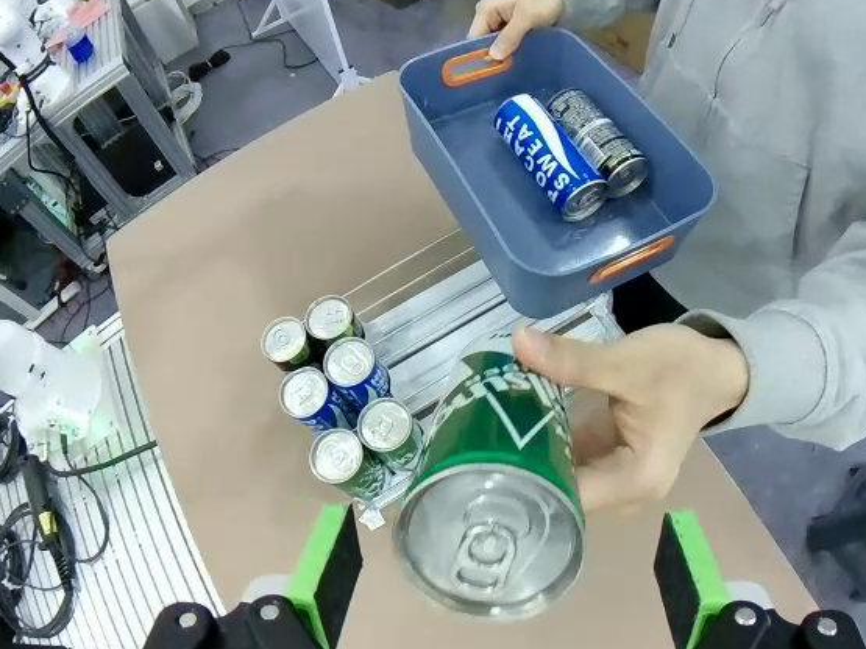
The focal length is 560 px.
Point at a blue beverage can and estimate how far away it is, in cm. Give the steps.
Position in the image: (351, 365)
Opposite edges: (335, 386), (377, 359)
Span in the image = √((377 − 335)² + (386 − 359)²) = 50 px
Real span ≈ 4.9 cm
Depth = focal length × real span ÷ span in the image = 560 × 4.9 ÷ 50 = 54.9 cm
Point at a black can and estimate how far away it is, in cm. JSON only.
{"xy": [604, 147], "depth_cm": 48.1}
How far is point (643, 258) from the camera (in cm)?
43.7
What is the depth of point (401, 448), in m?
0.513
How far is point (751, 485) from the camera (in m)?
1.491
